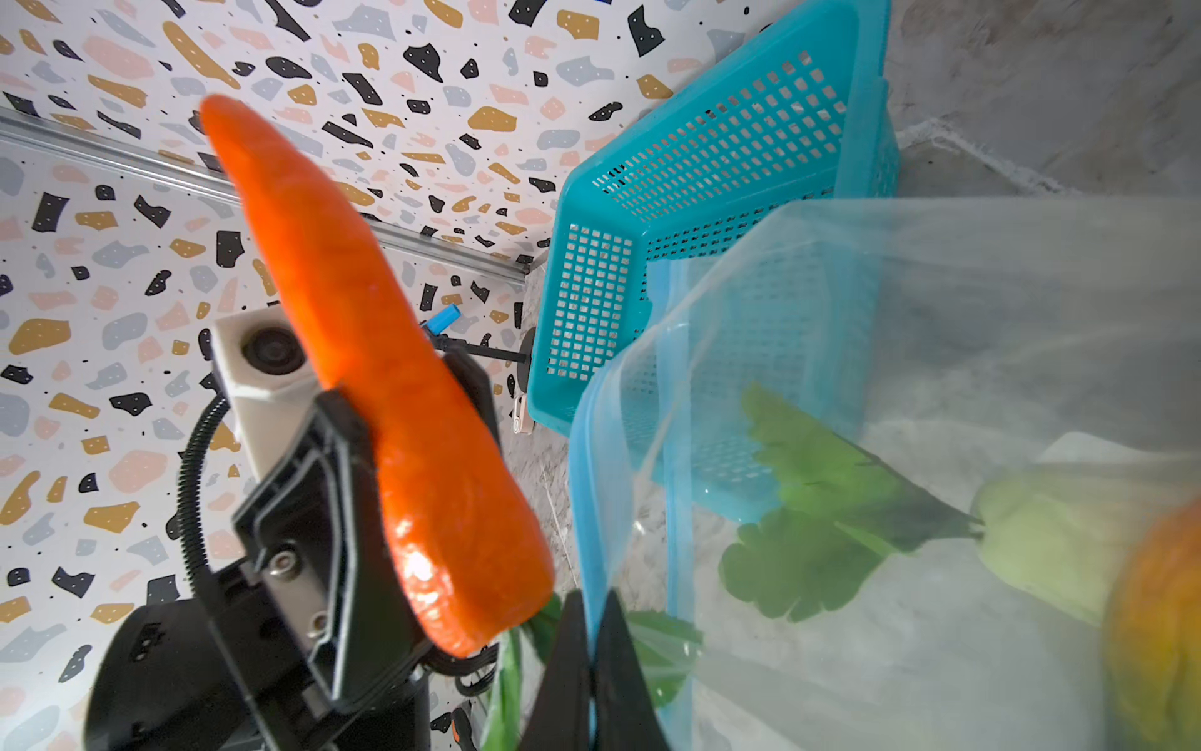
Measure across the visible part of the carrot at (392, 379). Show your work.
Actual span ≈ 12.6 cm
Edge pixels: (283, 136), (504, 629)
Span in pixels = √((504 − 283)² + (629 − 136)²) = 540 px
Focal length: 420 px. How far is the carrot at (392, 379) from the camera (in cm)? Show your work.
Depth = focal length × actual span / span in pixels = 420 × 12.6 / 540 = 9.8 cm
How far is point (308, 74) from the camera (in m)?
0.471
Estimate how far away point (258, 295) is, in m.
0.700
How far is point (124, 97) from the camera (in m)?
0.522
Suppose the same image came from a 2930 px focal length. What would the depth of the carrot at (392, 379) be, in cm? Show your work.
Depth = focal length × actual span / span in pixels = 2930 × 12.6 / 540 = 68.4 cm
